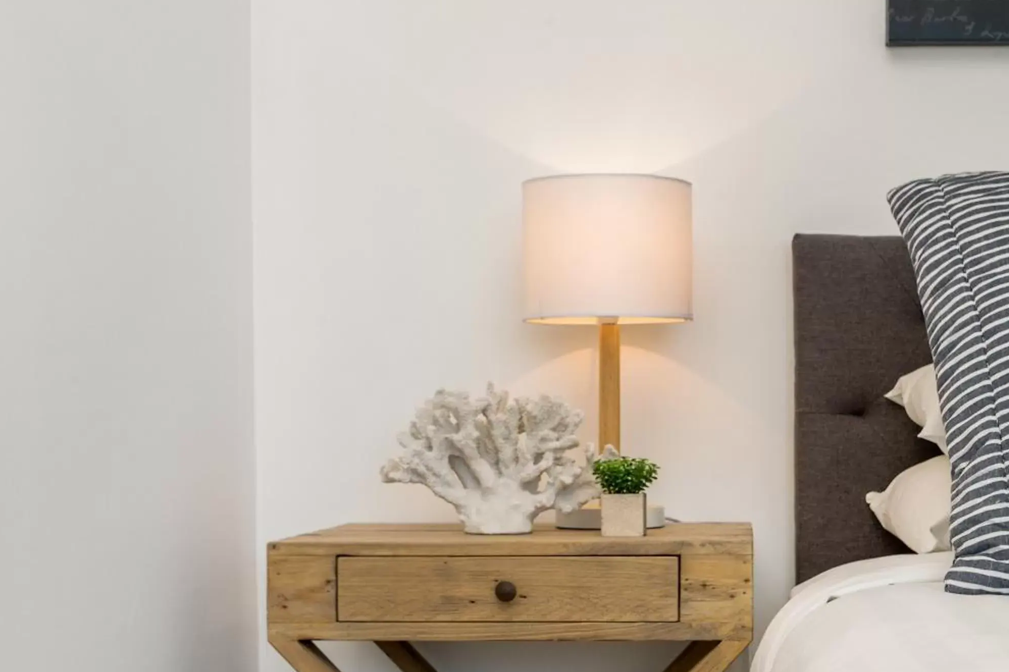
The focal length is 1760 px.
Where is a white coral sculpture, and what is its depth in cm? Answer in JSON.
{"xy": [495, 458], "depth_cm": 210.9}
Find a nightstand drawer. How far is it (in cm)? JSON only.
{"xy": [508, 590], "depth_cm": 201.1}
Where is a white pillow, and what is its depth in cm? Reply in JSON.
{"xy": [917, 506], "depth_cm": 206.9}
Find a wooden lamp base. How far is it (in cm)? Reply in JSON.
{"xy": [609, 386], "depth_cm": 226.1}
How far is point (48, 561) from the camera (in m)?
1.86
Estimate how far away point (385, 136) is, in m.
2.41
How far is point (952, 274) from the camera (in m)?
1.90
